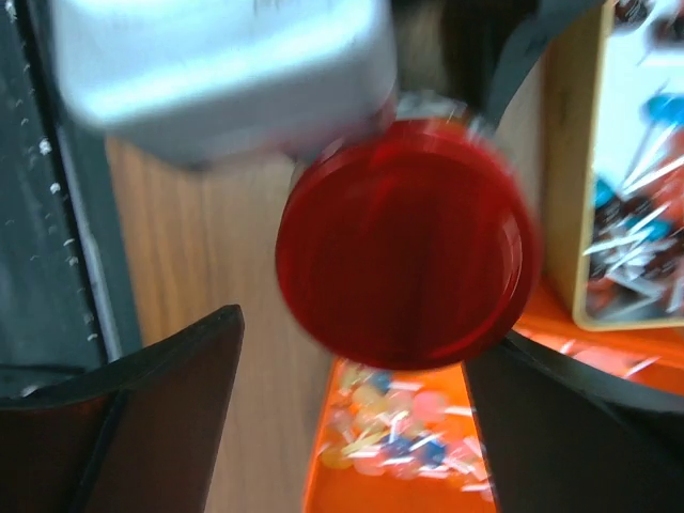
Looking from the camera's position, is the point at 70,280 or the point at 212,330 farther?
the point at 70,280

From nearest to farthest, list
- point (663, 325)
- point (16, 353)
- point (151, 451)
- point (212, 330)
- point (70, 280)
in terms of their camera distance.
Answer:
point (151, 451) < point (212, 330) < point (663, 325) < point (70, 280) < point (16, 353)

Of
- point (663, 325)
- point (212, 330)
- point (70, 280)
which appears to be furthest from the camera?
point (70, 280)

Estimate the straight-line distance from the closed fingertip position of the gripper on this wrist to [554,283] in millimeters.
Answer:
130

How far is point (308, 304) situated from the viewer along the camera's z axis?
10.1 centimetres

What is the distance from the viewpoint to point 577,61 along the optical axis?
16.5cm

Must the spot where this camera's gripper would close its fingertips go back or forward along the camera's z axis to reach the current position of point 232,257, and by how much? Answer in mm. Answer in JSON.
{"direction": "forward", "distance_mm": 105}

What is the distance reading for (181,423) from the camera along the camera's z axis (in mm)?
105

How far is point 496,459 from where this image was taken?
0.116 metres

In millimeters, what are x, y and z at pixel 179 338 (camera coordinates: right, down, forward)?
(-44, 19, 108)

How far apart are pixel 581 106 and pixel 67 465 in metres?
0.193

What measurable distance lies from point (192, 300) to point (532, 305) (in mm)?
202

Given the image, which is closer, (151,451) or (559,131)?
(151,451)

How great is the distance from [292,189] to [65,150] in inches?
8.35

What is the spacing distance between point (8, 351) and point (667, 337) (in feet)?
1.342

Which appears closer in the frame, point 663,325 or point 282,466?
point 663,325

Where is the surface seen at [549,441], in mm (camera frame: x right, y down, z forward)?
(41, 37, 85)

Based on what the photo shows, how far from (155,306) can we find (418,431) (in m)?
0.197

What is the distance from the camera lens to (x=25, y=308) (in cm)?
28.0

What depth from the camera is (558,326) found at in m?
0.194

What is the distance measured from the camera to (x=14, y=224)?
0.830ft

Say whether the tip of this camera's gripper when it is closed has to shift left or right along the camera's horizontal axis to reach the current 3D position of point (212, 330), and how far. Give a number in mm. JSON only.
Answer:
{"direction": "left", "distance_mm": 40}

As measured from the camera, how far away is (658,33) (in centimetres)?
18.1

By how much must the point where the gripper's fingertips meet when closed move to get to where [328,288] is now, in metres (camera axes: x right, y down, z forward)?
(-0.004, -0.012, -0.051)

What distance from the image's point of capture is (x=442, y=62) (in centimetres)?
19.7

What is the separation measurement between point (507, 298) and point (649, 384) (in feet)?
0.702

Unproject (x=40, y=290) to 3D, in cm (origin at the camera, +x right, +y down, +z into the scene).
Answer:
(-20.4, 1.8, 27.3)
